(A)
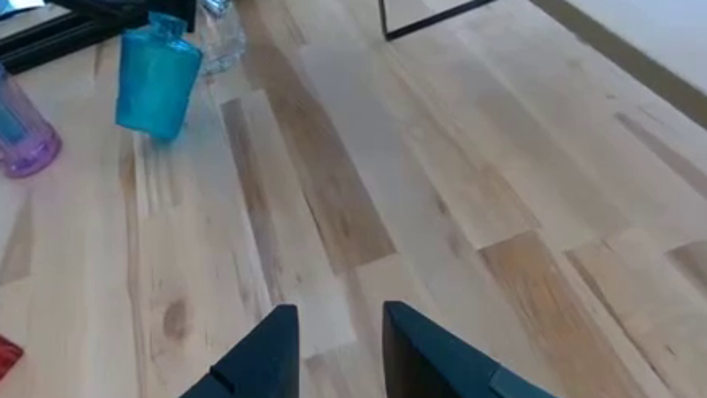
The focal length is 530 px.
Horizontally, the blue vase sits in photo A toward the left.
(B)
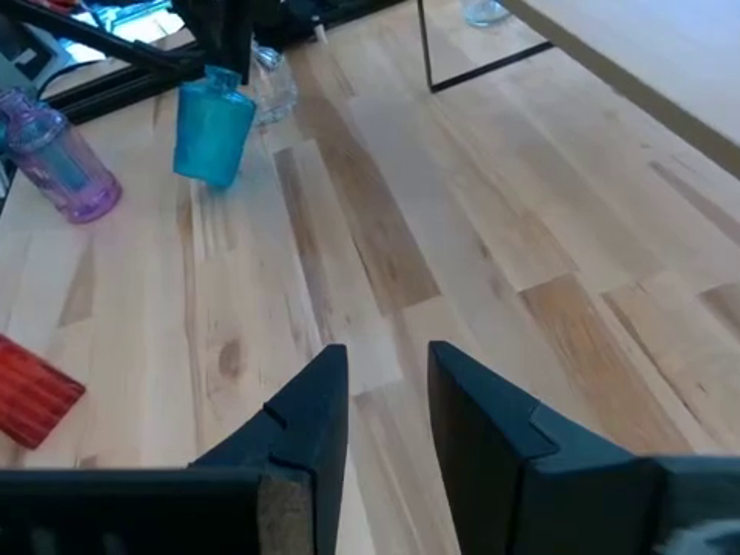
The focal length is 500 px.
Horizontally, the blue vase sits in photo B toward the left.
